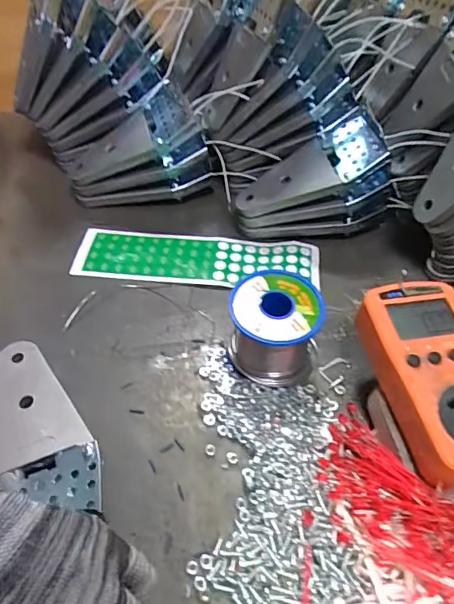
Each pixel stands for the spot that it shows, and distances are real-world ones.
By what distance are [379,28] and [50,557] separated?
506 millimetres

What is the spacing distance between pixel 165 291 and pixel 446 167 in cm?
25.4

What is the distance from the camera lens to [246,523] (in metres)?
0.301

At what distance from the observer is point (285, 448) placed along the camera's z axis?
1.082ft

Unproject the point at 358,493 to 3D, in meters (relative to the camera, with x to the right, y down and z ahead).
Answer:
(0.080, 0.117, 0.299)

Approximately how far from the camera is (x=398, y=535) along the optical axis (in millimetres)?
284

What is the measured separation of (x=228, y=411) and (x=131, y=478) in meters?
0.079

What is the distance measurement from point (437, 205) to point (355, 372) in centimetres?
14.9

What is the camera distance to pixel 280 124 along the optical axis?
1.540 ft

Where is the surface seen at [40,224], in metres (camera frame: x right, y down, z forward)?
(-0.188, -0.078, 0.490)

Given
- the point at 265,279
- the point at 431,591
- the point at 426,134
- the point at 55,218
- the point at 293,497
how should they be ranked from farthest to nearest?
the point at 55,218 > the point at 426,134 > the point at 265,279 > the point at 293,497 > the point at 431,591

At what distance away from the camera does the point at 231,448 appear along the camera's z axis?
0.336 metres

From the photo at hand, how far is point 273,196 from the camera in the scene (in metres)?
0.451

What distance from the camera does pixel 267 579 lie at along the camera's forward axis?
281mm

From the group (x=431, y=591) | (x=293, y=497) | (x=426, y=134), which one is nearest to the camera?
(x=431, y=591)

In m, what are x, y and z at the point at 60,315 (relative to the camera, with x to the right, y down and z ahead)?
(-0.140, 0.011, 0.413)

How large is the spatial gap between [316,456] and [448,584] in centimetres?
9.9

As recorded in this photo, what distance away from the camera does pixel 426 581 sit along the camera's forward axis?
10.77 inches

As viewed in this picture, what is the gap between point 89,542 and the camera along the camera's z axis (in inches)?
8.82

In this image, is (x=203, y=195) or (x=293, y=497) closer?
(x=293, y=497)

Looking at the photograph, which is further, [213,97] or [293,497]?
[213,97]

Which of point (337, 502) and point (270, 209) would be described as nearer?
point (337, 502)

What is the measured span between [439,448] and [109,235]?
13.43 inches
